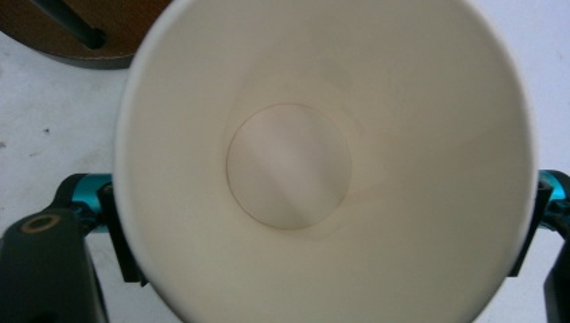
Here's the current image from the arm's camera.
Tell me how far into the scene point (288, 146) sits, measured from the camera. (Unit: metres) The depth is 0.096 metres.
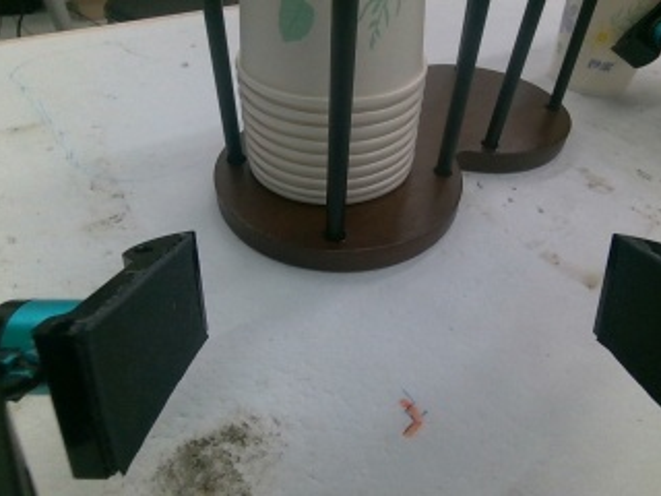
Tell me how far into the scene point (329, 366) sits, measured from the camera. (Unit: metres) The depth is 0.138 metres.
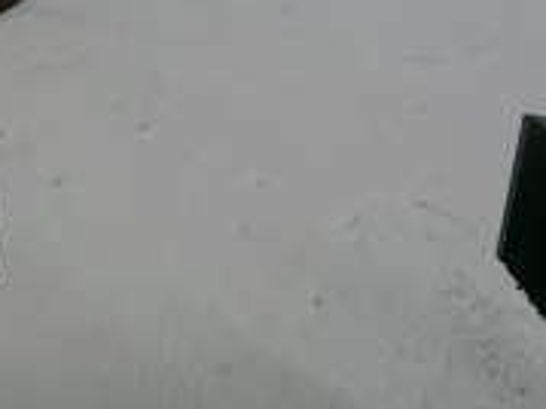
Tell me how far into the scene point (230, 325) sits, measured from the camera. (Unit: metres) The depth is 0.150 metres.
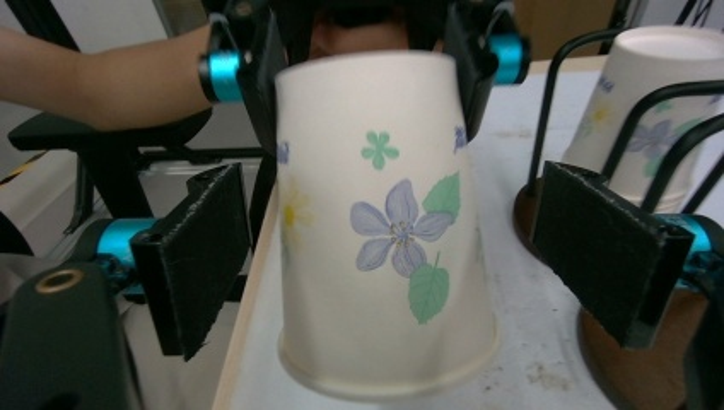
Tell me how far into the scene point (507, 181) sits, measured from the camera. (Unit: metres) The depth is 0.324 metres.
